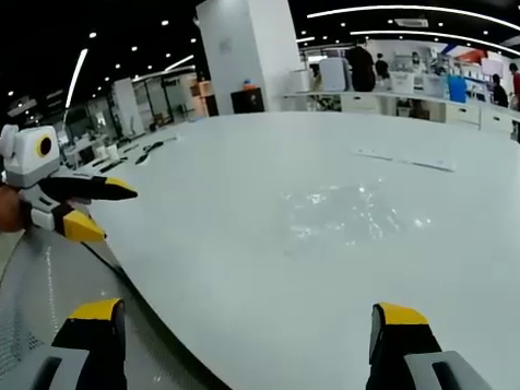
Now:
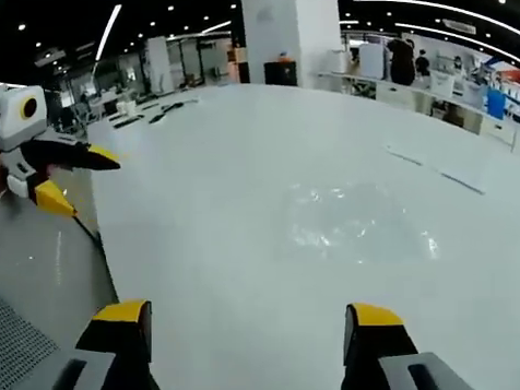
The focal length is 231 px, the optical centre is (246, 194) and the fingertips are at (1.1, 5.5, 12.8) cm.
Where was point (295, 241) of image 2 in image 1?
[293, 241]
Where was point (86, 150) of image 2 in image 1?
[104, 182]
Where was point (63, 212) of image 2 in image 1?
[93, 239]
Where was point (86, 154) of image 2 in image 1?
[104, 186]
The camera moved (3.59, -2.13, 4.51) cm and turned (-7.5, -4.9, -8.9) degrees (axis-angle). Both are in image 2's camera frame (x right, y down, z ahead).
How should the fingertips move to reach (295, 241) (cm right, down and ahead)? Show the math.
Same point in image 1: (293, 241)
Lens distortion: small
With the camera's turn undone = (293, 241) rotated by (7.5, 4.9, 8.9) degrees = (307, 219)
Shift in y = 219 − 241 = -22 px
Pixels from centre = 219 − 194 = 25 px
Depth = (focal length × move down − pixels from centre × move ahead) ÷ shift = (231 × (-2.13) − 25 × 4.51) ÷ (-22) = (-492.03 − 112.75) ÷ (-22) = -604.78 ÷ (-22) = 27.5 cm
Right of the camera ≈ 6.0 cm
Down from the camera ≈ 5.7 cm
From the fingertips = (right, down, depth) − fingertips = (6.0, 5.7, 27.5) − (1.1, 5.5, 12.8) = (4.9, 0.2, 14.7) cm
Would the fingertips close on that exact spot? no
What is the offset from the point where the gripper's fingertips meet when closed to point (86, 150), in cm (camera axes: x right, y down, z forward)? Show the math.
Same point in image 1: (104, 182)
Lens distortion: too large to triangulate
Depth ≈ 22.8 cm
Right of the camera ≈ -19.4 cm
Down from the camera ≈ -5.4 cm
From the fingertips = (right, down, depth) − fingertips = (-19.4, -5.4, 22.8) − (1.1, 5.5, 12.8) = (-20.5, -10.9, 10.0) cm
Would the fingertips close on that exact spot? no
